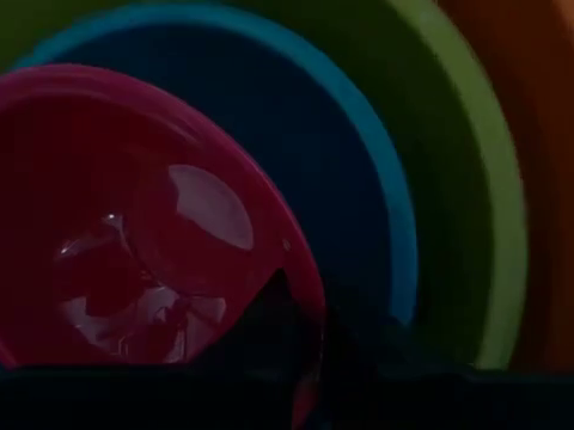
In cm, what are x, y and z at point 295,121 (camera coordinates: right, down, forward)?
(0.3, -3.1, 12.8)

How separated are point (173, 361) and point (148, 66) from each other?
10.0cm

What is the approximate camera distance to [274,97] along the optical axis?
12.9cm

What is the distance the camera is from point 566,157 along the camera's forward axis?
93 mm

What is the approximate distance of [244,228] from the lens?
0.112 metres

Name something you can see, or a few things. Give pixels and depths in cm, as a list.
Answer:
- blue bowl (359, 179): 11.7 cm

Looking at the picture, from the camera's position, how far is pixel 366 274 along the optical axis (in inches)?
4.47

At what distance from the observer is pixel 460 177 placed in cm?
10.3

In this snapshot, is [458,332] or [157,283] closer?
[458,332]

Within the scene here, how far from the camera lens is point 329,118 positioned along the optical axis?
0.393ft

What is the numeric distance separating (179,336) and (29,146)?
0.072 m

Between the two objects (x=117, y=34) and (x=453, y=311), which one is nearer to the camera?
(x=453, y=311)

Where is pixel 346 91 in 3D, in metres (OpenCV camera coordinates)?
(0.017, -0.037, 0.116)

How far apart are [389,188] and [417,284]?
0.028 m

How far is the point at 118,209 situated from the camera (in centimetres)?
12.5

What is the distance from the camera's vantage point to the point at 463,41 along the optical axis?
0.334 feet
